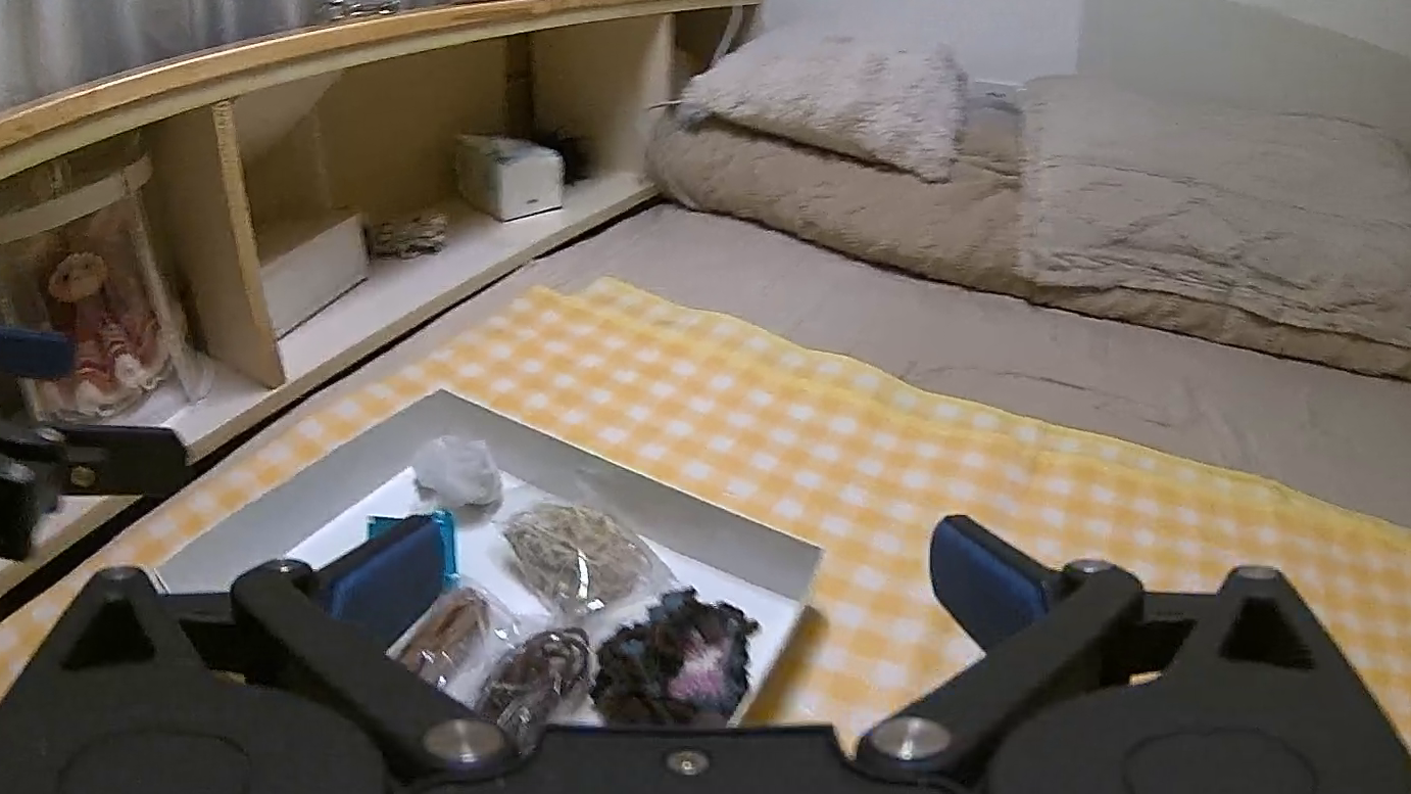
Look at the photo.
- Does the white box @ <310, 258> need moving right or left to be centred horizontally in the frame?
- Right.
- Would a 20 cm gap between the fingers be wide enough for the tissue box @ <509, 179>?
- Yes.
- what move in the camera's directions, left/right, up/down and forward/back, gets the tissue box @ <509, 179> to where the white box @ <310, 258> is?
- 15.2 cm left, then 11.8 cm down, then 23.2 cm back.
